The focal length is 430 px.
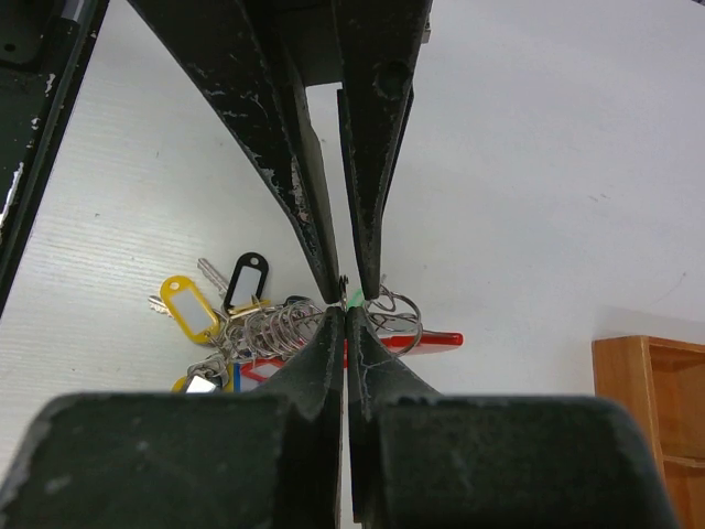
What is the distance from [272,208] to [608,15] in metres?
0.47

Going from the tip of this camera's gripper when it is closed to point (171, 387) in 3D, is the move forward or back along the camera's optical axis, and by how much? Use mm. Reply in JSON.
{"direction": "forward", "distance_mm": 114}

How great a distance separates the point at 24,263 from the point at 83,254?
0.03m

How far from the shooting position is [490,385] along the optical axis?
327 mm

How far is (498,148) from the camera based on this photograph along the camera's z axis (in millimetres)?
393

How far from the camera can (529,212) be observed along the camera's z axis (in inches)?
15.11

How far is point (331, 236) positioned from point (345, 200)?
0.19 metres

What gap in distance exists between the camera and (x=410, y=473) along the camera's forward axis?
1.22 inches

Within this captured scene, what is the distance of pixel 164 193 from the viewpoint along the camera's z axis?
11.59 inches

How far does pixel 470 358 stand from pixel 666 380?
195mm

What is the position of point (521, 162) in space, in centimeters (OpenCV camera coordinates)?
(15.7, -9.6, 39.7)

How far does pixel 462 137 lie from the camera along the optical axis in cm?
38.4

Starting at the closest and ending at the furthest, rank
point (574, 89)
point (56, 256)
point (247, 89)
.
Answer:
1. point (247, 89)
2. point (56, 256)
3. point (574, 89)

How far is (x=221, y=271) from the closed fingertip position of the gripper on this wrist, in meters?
0.17

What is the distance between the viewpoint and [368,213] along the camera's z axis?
0.12 meters

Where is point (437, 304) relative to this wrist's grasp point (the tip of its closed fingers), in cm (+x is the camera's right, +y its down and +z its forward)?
(6.8, 1.3, 18.3)

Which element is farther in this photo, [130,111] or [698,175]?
[698,175]

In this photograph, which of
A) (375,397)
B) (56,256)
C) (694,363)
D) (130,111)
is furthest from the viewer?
(694,363)

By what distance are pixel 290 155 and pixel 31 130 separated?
0.26 meters

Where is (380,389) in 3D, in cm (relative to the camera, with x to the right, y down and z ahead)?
(0.5, 2.2, 7.8)

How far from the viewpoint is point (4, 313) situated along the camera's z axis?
249 mm

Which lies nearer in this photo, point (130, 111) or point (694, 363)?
point (130, 111)

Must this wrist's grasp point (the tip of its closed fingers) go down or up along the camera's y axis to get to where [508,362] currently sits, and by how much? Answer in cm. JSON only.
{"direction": "down", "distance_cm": 5.9}

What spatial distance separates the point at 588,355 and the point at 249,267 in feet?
0.95

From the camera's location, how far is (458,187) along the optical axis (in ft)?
1.21

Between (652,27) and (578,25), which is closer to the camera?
(578,25)

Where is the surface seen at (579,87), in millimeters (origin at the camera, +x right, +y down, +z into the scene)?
(240, -188, 449)
